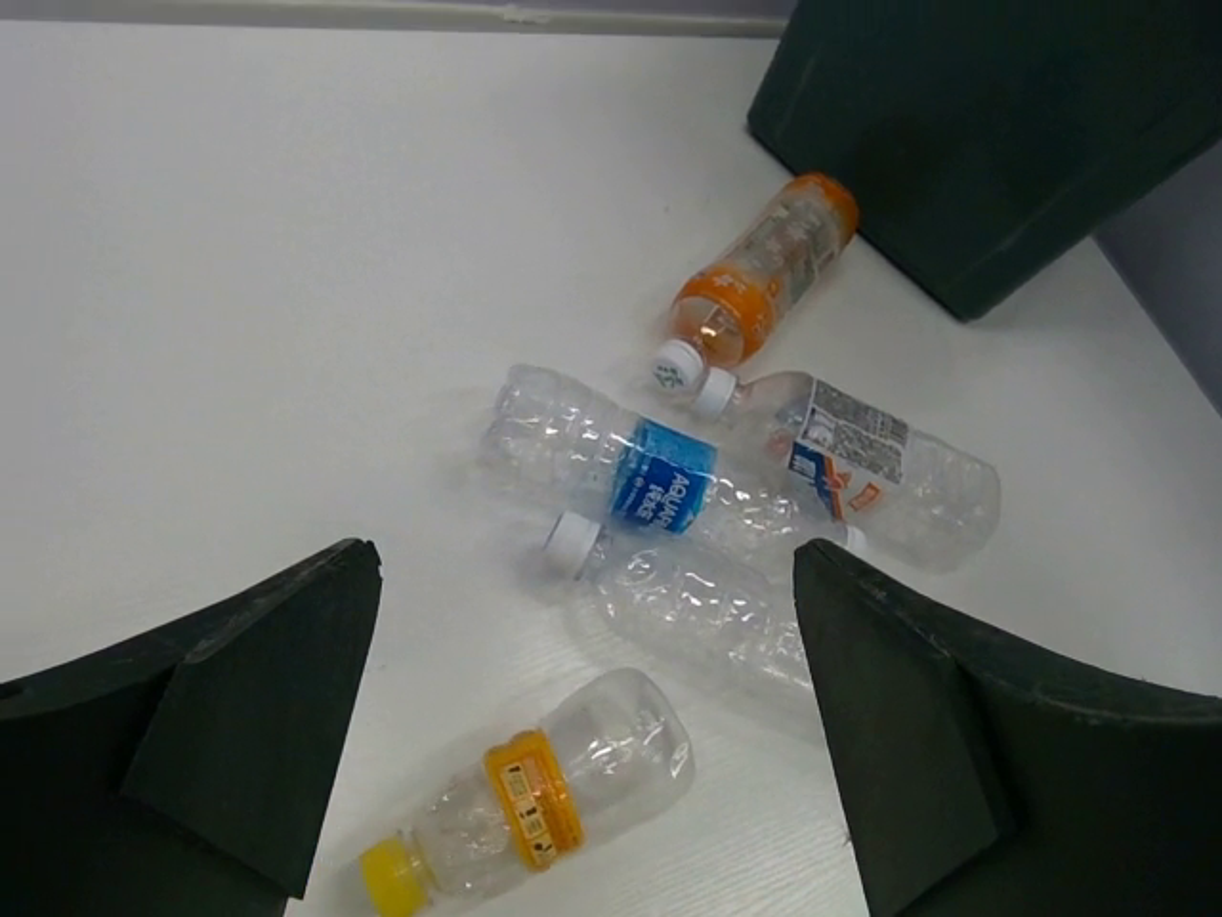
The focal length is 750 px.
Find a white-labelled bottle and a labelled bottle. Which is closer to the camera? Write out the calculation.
White-labelled bottle: at (923, 497), depth ≈ 43.8 cm
Labelled bottle: at (604, 763), depth ≈ 36.7 cm
Depths: 36.7 < 43.8
Answer: labelled bottle
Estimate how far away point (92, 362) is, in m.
0.383
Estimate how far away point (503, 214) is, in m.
0.507
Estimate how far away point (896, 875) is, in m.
0.099
